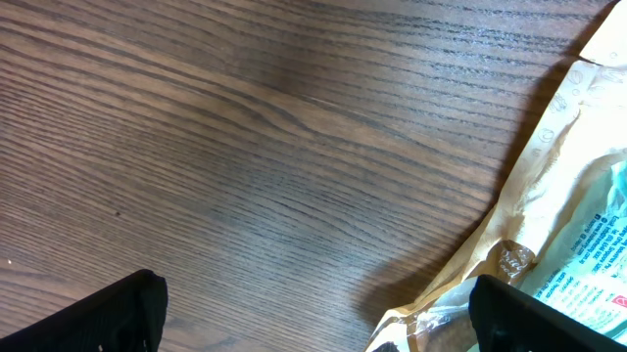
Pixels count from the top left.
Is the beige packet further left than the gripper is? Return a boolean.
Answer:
false
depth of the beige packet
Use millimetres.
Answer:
about 127 mm
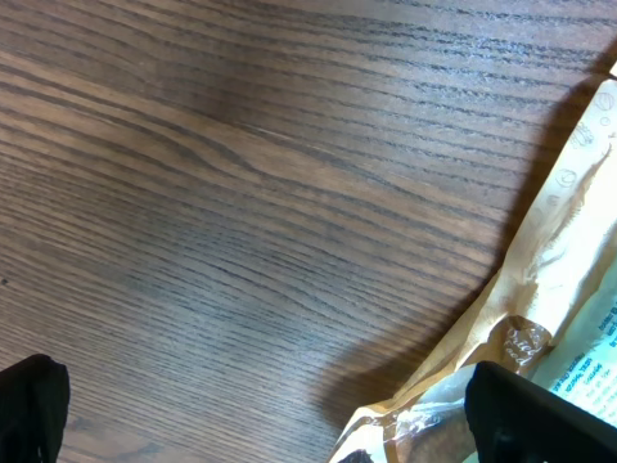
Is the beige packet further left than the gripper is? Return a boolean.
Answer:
false
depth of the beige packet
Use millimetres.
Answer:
about 127 mm
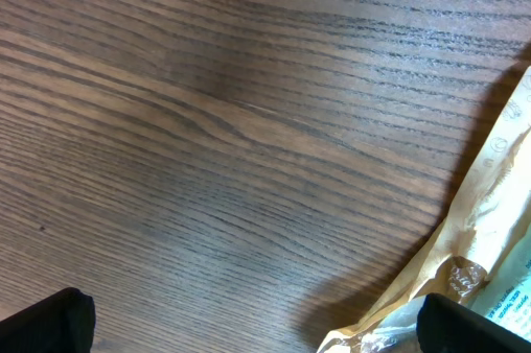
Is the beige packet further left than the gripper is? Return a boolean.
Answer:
false
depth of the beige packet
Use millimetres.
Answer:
about 127 mm
